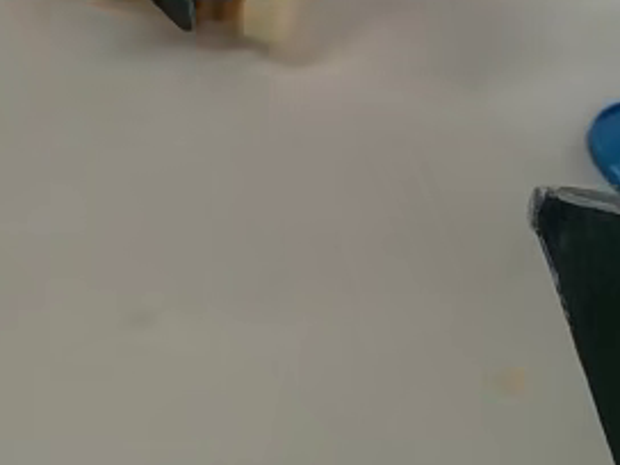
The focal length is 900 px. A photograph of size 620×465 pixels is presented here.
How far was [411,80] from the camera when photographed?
27.4 centimetres

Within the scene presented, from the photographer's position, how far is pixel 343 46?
0.279 metres

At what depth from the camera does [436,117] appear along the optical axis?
268 millimetres

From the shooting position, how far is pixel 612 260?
0.300 ft

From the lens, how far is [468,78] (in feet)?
0.907

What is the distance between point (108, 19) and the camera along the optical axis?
277 mm

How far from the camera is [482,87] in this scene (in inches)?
10.81

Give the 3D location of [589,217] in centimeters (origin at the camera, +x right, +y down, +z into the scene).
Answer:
(2.8, -0.2, 9.5)

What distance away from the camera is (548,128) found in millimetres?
269

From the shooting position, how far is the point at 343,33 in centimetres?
28.2

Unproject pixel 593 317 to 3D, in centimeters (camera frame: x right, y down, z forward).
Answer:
(2.8, 0.8, 9.6)
